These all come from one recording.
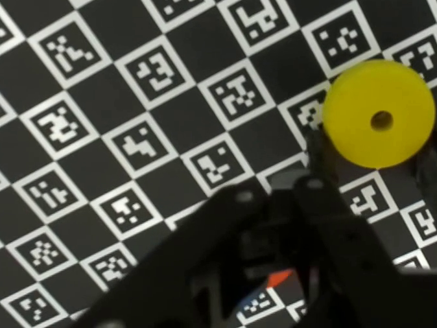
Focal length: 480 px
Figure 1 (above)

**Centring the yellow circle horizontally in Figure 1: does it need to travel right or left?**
Left

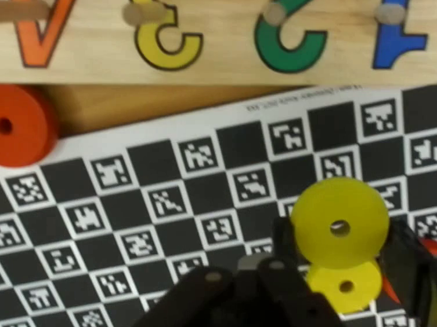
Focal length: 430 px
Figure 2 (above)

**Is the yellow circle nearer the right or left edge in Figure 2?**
Right

